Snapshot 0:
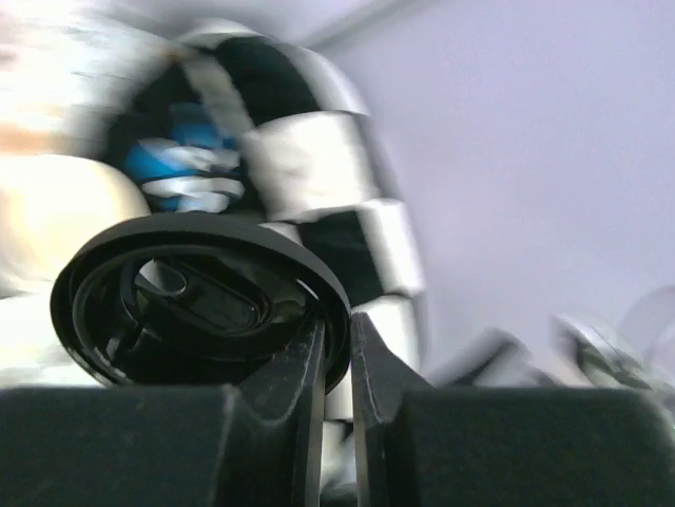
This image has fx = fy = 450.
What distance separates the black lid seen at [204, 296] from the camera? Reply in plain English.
From the lens, the black lid seen at [204, 296] is about 15 centimeters away.
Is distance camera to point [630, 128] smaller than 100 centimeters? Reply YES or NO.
YES
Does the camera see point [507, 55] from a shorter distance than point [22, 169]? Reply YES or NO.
NO
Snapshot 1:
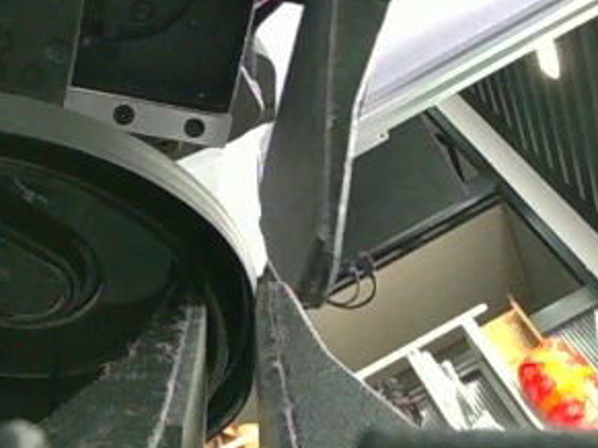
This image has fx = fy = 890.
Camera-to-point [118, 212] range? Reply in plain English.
From where the picture was taken, point [118, 212] is about 14 centimeters away.
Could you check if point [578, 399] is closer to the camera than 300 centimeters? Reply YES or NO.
NO
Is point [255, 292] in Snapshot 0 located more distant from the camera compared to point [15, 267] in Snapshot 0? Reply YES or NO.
NO
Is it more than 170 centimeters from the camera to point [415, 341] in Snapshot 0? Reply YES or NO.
NO
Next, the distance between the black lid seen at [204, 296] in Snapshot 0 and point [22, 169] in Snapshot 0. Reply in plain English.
The black lid seen at [204, 296] in Snapshot 0 and point [22, 169] in Snapshot 0 sit about 25 centimeters from each other.
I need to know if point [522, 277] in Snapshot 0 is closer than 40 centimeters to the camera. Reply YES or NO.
NO
